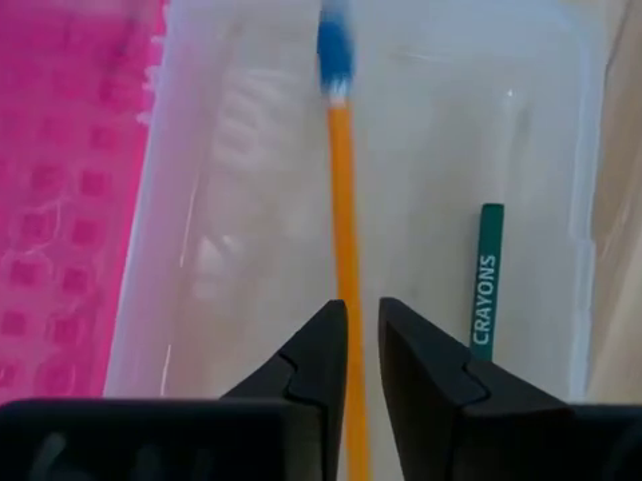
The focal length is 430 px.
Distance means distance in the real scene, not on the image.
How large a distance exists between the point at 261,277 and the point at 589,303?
121mm

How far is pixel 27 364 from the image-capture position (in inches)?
5.67

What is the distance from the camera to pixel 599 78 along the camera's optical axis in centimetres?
16.7

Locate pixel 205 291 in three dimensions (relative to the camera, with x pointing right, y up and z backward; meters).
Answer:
(-0.040, -0.018, -0.149)

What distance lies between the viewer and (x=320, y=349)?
0.08 metres

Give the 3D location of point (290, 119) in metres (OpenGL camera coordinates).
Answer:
(-0.011, 0.043, -0.155)

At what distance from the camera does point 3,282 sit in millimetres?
146

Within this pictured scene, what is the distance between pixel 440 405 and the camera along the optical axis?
0.208 feet

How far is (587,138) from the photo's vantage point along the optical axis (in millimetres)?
165

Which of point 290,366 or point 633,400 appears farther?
point 633,400

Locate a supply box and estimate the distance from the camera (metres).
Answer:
(537, 80), 0.164 metres

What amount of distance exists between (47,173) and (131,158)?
1.14 inches

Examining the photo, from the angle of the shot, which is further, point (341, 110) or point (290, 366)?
point (341, 110)

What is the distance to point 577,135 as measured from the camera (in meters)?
0.16

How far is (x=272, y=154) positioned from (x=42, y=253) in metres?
0.09

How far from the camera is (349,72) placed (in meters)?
0.15

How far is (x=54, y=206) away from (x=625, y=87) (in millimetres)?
217

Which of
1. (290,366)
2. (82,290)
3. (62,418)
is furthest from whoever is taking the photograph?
(82,290)
